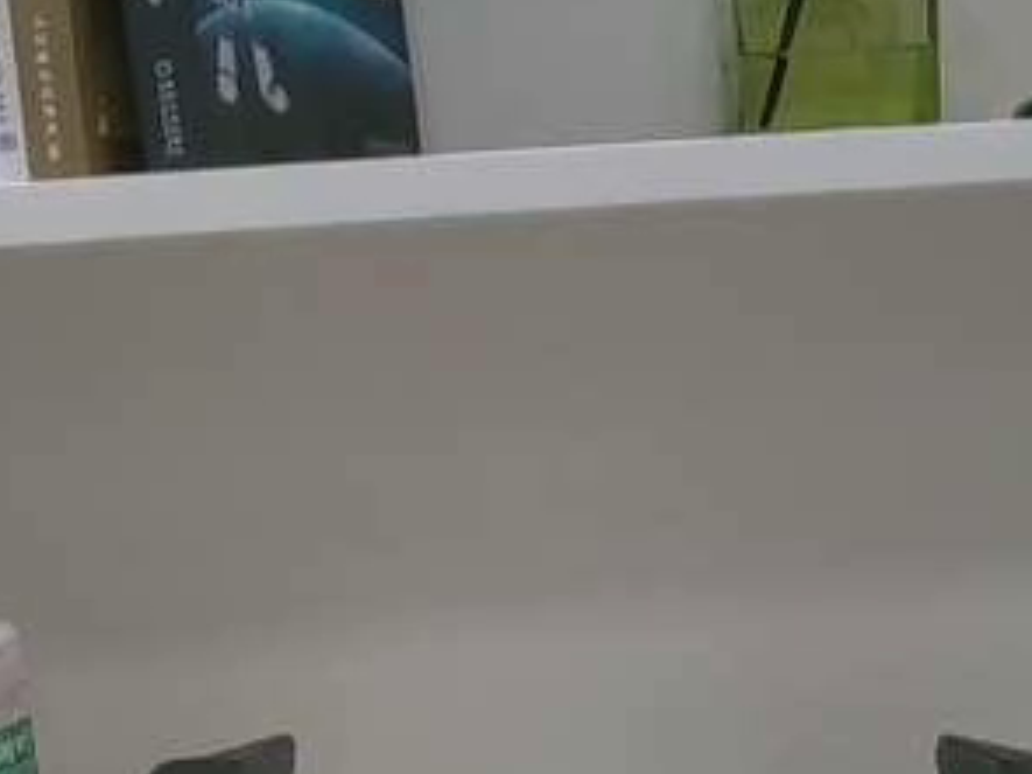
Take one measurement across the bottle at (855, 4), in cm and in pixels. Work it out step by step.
Actual size ≈ 9.2 cm
Endpoints: (724, 9), (934, 1)
Apparent size = √((934 - 724)² + (9 - 1)²) = 210 px
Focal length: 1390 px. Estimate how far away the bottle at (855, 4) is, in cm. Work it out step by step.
Distance from the camera = focal length · actual size / apparent size = 1390 · 9.2 / 210 = 60.9 cm
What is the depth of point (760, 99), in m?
0.603
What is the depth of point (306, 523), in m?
0.657
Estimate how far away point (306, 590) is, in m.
0.661
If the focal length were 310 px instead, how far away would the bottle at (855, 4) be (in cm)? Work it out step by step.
Distance from the camera = focal length · actual size / apparent size = 310 · 9.2 / 210 = 13.6 cm
